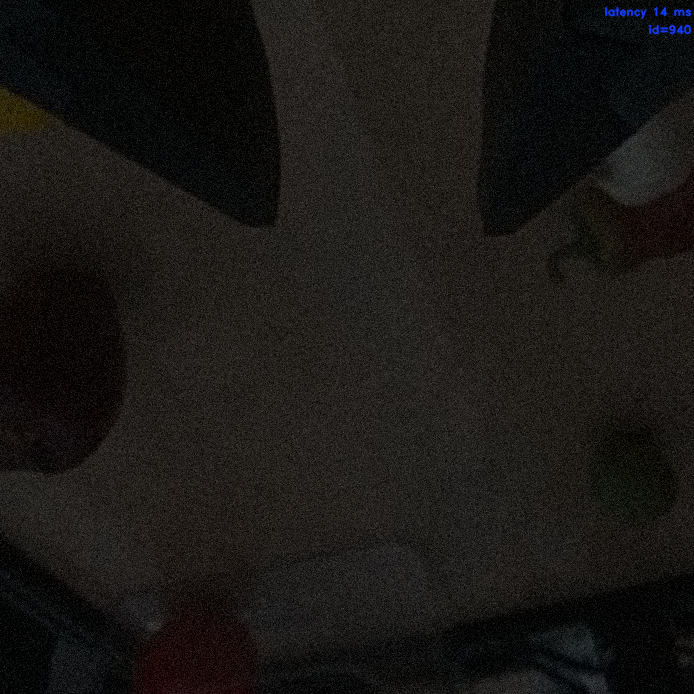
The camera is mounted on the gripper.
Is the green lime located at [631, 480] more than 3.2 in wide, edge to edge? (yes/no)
no
